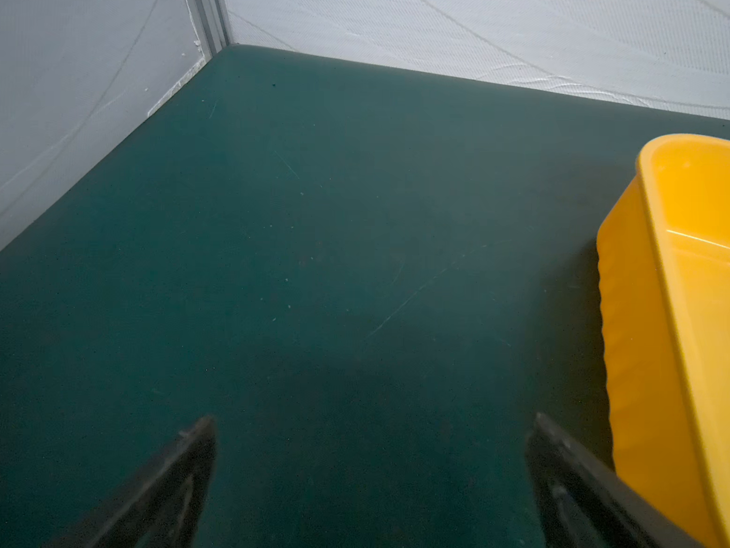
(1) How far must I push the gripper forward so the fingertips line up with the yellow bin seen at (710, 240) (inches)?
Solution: Around 5.4 in forward.
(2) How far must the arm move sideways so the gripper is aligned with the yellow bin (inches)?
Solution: My estimate is 9.5 in to the right.
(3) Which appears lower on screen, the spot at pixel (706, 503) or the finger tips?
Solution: In the camera image, the spot at pixel (706, 503) appears lower than the finger tips.
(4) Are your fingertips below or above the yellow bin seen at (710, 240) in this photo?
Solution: In the photo, the fingertips are below the yellow bin seen at (710, 240).
